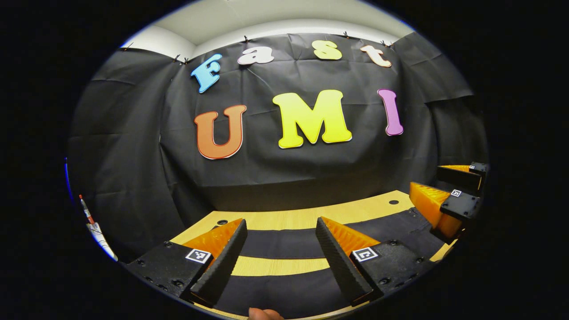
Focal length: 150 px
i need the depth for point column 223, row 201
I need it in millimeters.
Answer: ~647 millimetres
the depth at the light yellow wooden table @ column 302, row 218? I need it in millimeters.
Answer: ~549 millimetres
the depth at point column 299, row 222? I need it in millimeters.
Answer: ~504 millimetres
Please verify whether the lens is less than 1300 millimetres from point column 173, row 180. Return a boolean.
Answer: true
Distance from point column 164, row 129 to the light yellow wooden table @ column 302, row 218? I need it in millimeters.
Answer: ~927 millimetres
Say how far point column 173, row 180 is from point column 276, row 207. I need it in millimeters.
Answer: ~608 millimetres
